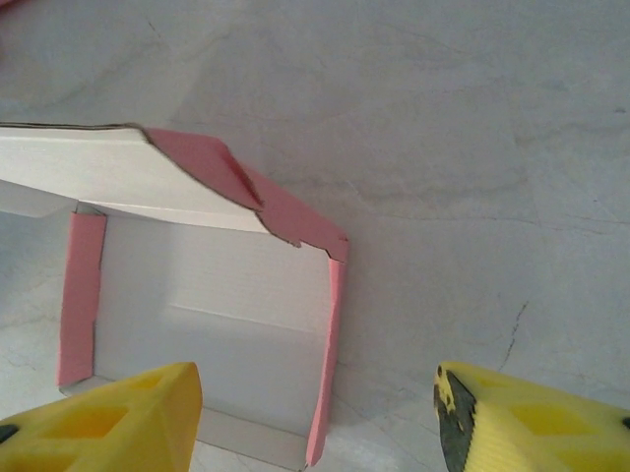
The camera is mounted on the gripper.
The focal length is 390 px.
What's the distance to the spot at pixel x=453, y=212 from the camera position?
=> 0.22 metres
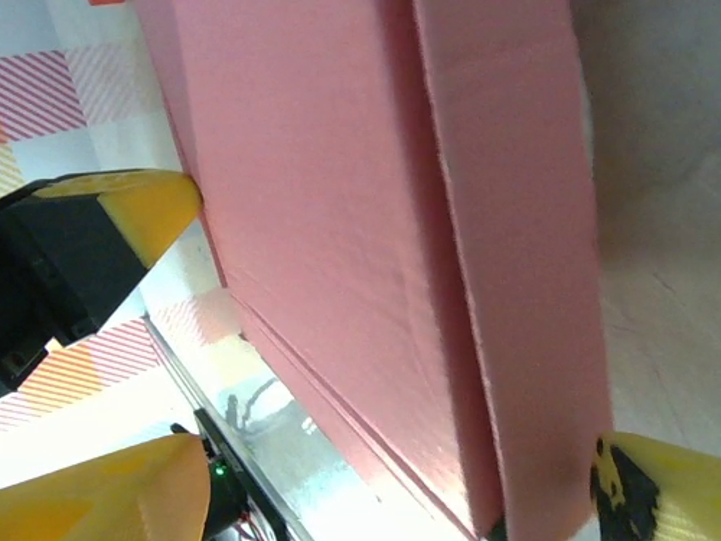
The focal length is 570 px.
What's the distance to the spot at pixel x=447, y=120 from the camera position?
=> 0.08 metres
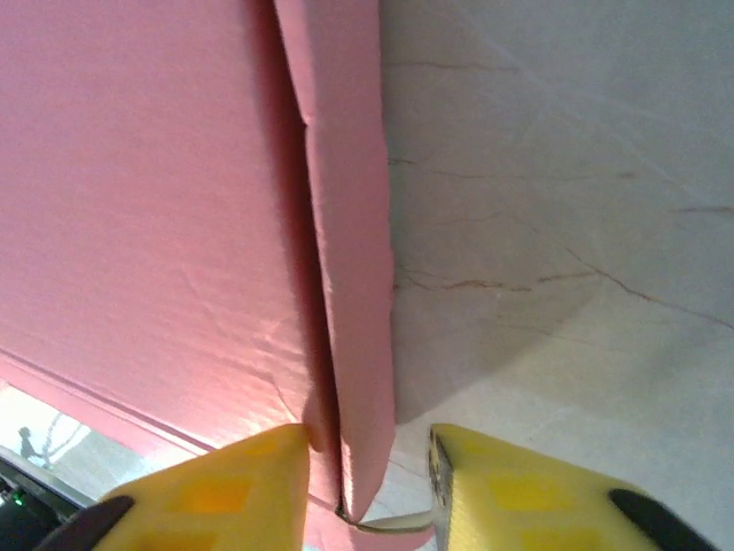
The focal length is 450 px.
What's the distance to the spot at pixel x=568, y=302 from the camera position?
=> 0.08 metres
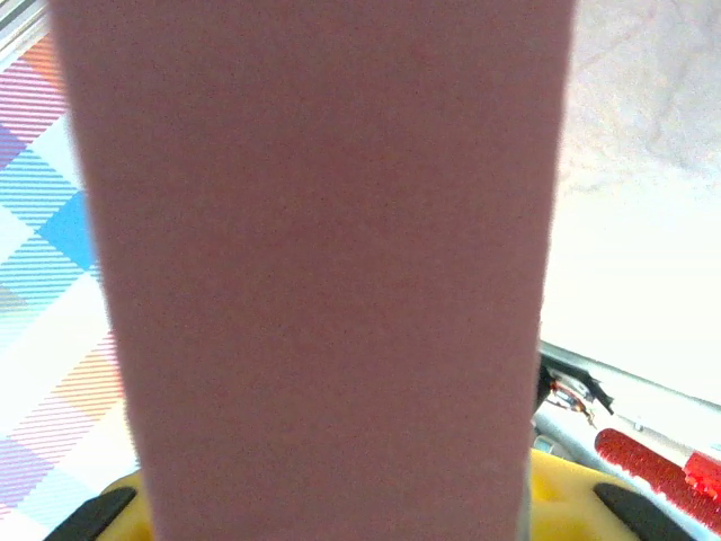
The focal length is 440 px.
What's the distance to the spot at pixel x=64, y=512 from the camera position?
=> 0.71 metres
